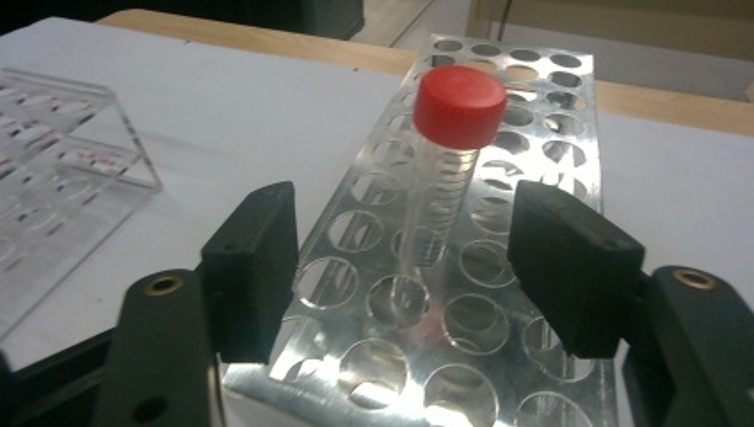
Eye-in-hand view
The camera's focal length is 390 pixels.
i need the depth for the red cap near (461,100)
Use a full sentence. The red cap near (461,100) appears at a camera distance of 0.086 m.
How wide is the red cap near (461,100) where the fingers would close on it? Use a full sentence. From the image, the width of the red cap near (461,100) is estimated at 0.019 m.
